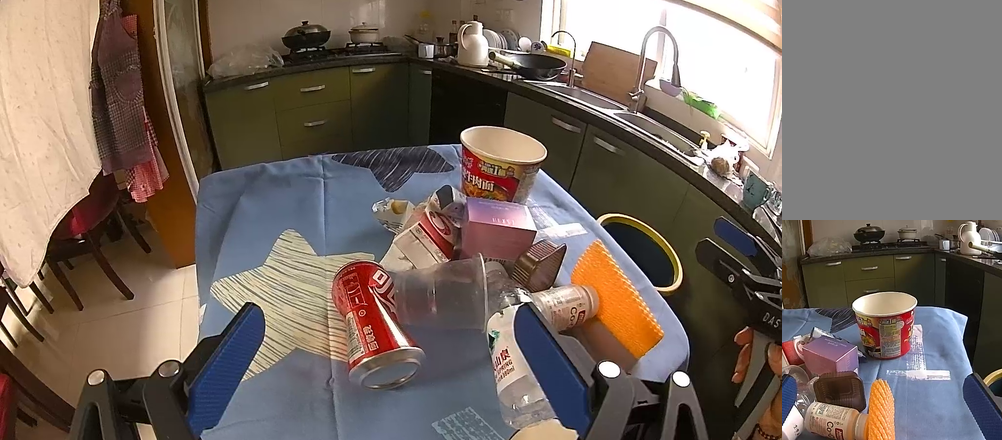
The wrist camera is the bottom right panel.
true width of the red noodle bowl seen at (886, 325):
10.8cm
